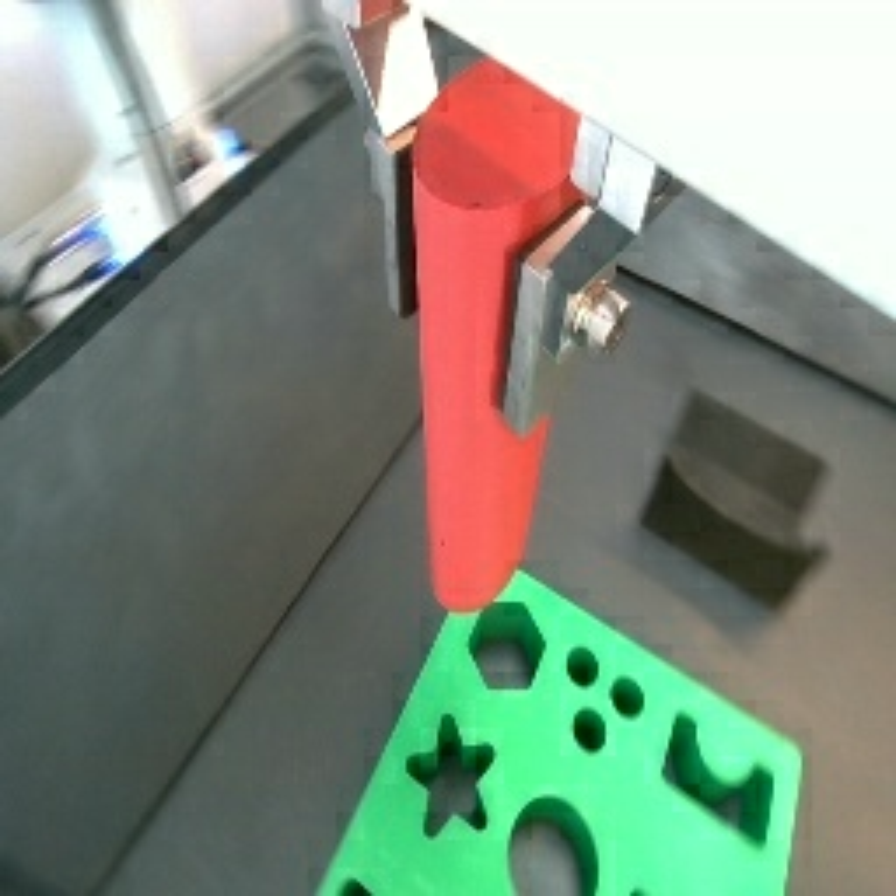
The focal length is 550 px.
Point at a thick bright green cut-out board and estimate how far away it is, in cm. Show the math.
Location: (659, 785)
Endpoints: (393, 735), (778, 735)
Apparent span = 778 - 393 = 385 px
Real span ≈ 24.6 cm
Distance from the camera = focal length * real span / apparent span = 550 * 24.6 / 385 = 35.1 cm
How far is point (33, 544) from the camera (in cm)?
34.5
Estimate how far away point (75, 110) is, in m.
0.76
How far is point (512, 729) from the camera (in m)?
0.35
